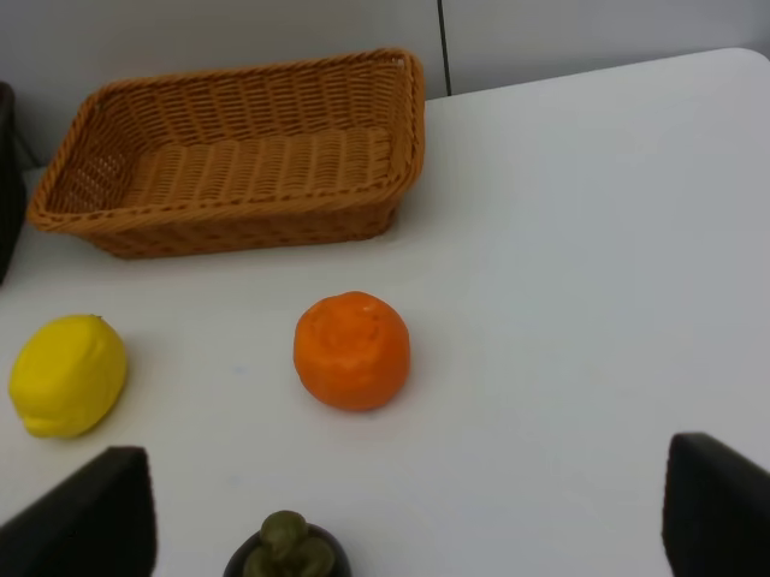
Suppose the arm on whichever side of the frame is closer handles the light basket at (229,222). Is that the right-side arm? no
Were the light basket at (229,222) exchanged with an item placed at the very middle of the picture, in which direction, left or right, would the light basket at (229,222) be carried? right
